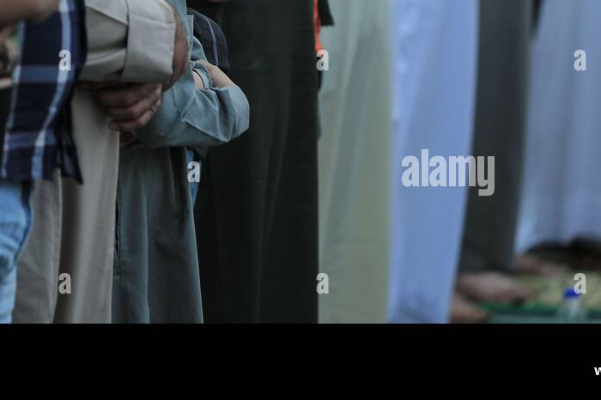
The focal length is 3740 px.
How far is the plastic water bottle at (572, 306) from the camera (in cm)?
1070.3
